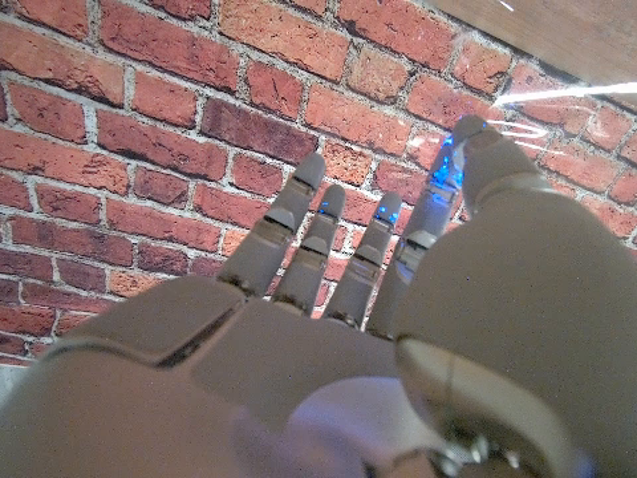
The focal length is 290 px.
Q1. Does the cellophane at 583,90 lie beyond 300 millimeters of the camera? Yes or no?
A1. yes

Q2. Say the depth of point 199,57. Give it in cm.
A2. 46.7 centimeters

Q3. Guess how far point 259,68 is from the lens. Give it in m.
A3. 0.466 meters

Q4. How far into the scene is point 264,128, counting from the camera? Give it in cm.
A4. 50.1 centimeters

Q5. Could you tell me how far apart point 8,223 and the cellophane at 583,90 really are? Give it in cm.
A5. 100.6 centimeters

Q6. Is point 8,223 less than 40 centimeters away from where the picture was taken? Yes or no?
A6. no

